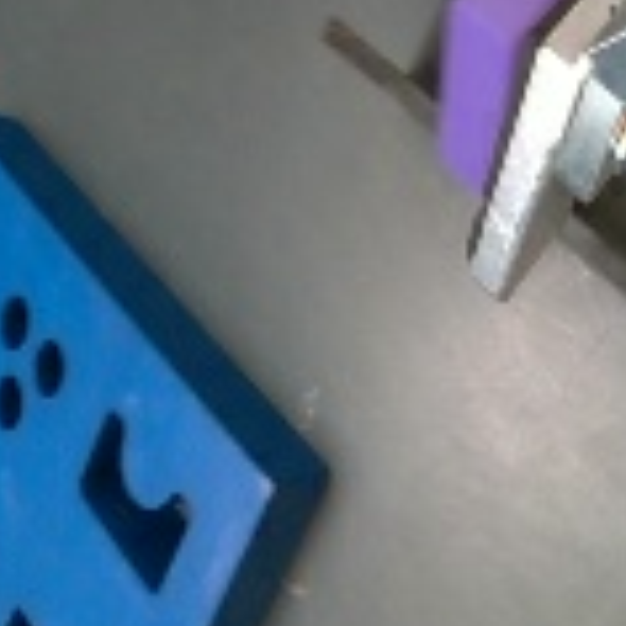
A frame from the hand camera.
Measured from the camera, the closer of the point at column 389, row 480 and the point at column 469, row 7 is the point at column 469, row 7.
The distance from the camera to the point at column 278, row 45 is 36.1 cm.
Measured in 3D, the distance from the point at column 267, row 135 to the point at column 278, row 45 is 3.0 cm.
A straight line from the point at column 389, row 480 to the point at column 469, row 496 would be 3.1 cm long.
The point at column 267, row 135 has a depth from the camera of 36.2 cm.
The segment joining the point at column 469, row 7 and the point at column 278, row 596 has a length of 21.0 cm.
